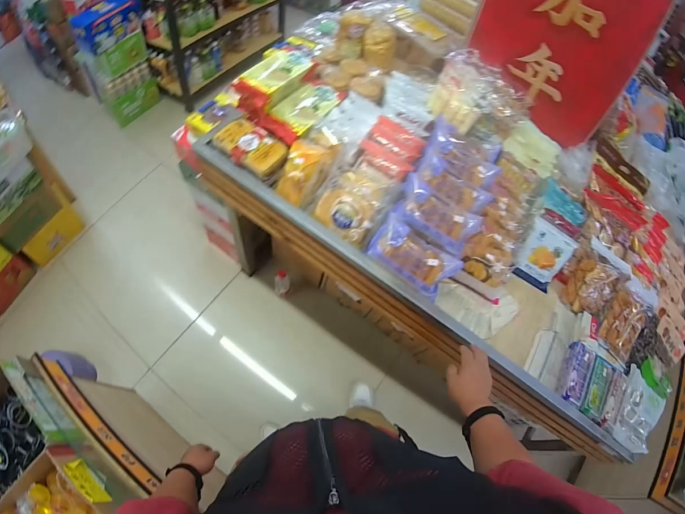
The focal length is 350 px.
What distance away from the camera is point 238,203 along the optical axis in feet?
3.016

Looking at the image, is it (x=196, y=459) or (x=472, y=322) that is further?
(x=472, y=322)

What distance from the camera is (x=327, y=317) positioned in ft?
4.873

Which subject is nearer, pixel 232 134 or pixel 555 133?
pixel 232 134

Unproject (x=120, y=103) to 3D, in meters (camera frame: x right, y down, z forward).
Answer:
(-1.259, -0.877, 1.562)

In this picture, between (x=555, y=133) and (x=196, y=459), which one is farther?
(x=555, y=133)

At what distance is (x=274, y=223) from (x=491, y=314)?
1.933 ft

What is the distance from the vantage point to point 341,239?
772 millimetres

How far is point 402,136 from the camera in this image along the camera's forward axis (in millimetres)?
829

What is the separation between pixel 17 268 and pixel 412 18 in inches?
78.86

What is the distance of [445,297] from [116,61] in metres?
1.870

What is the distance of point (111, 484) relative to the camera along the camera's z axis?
43.2 cm

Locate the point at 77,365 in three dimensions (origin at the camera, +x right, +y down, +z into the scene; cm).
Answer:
(-101.6, 45.9, 103.3)

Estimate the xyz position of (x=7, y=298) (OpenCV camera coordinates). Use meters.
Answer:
(-1.576, 0.245, 1.079)

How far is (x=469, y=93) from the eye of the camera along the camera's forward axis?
814 millimetres

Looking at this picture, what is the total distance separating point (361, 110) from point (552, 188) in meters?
0.590

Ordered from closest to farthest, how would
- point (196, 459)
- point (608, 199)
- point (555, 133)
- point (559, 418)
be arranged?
point (196, 459) < point (559, 418) < point (608, 199) < point (555, 133)

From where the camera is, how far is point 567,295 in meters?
0.824

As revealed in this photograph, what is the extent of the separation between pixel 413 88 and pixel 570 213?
1.892 feet

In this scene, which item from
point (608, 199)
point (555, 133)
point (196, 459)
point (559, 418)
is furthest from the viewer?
point (555, 133)

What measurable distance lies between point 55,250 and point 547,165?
2.018 m

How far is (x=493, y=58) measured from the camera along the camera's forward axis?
2.836 feet

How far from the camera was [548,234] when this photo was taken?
79.0 centimetres
